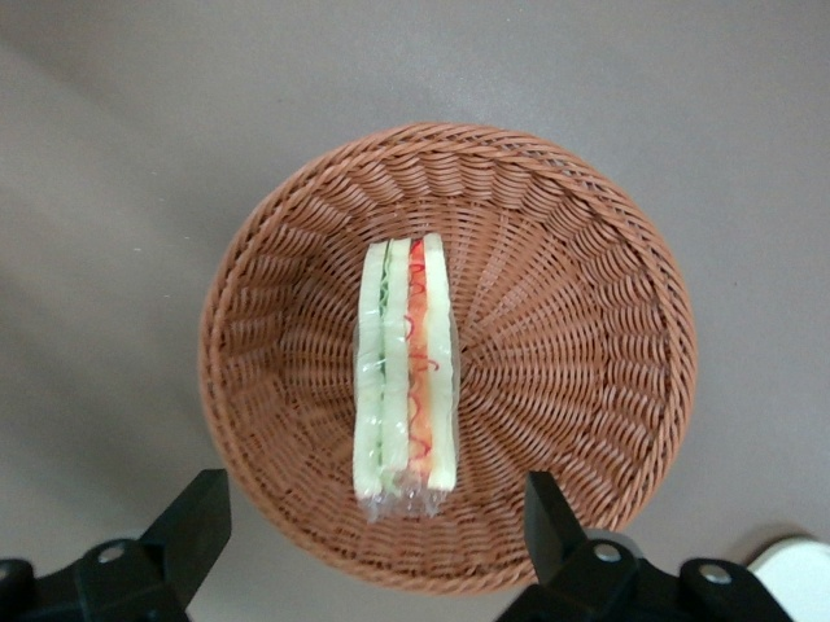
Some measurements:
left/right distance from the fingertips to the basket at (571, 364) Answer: Right by 11.4 centimetres
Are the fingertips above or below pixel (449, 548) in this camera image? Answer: Above
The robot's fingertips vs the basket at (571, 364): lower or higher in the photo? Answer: Lower
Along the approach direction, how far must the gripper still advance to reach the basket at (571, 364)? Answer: ~16.9 centimetres
